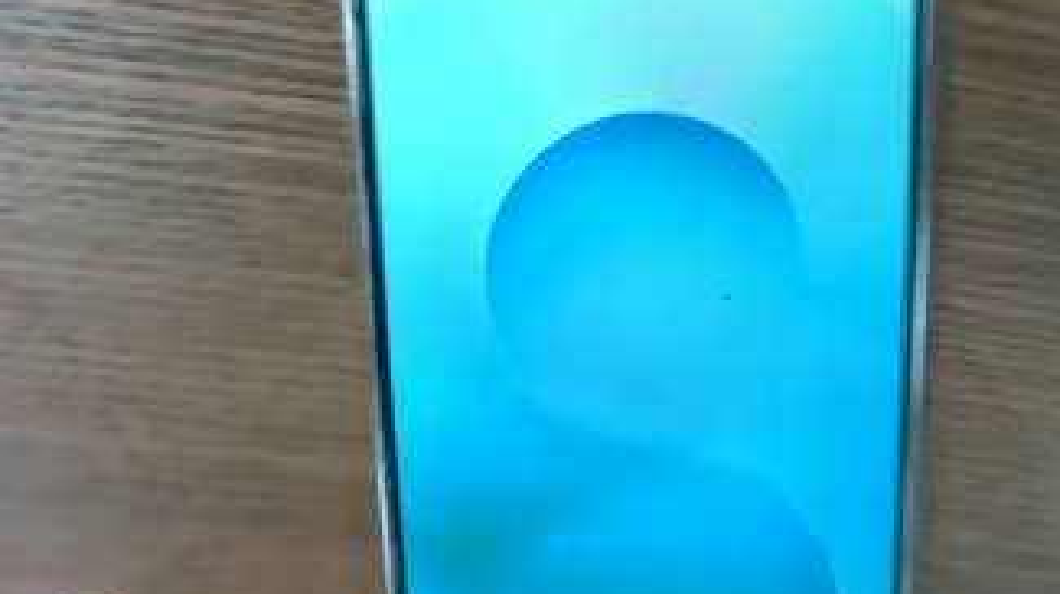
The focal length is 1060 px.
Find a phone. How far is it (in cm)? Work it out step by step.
Pixel: (640, 60)
Endpoints: (379, 385), (918, 385)
Apparent size = 918 − 379 = 539 px
Actual size ≈ 7.2 cm
Depth = focal length × actual size / apparent size = 1060 × 7.2 / 539 = 14.2 cm
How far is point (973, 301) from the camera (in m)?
0.15
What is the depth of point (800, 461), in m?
0.14
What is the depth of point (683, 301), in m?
0.14
